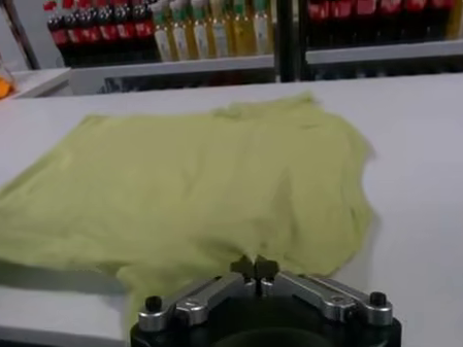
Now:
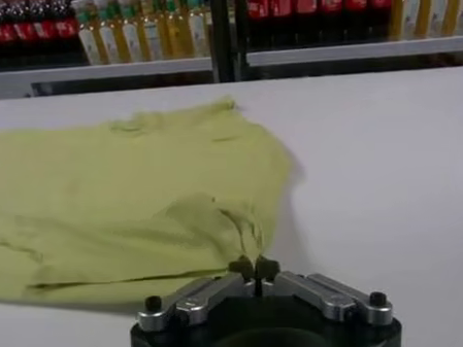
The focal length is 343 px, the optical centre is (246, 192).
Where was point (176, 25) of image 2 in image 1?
[241, 25]
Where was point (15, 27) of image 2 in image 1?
[101, 28]
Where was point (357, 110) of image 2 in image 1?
[418, 109]
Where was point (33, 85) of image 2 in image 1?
[106, 80]
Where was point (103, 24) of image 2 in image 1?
[176, 25]
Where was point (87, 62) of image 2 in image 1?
[159, 59]
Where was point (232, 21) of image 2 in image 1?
[295, 21]
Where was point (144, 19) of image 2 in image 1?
[213, 20]
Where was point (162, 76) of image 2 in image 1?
[224, 72]
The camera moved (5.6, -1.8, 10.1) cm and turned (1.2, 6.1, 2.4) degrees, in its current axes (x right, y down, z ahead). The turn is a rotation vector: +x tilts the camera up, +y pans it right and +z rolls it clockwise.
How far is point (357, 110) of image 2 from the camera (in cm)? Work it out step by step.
Match in image 1: (418, 109)
Lens distortion: small
Corrected for the turn = (418, 109) rotated by (-1.2, -6.1, -2.4) degrees = (371, 114)
Parallax in x = 371 - 357 = 14 px
Pixels from centre = 371 - 246 = 125 px
Depth = (focal length × move right - pixels from centre × move ahead) / parallax = (343 × 5.6 - 125 × 10.1) / 14 = (1920.8 - 1262.5) / 14 = 658.3 / 14 = 47.0 cm
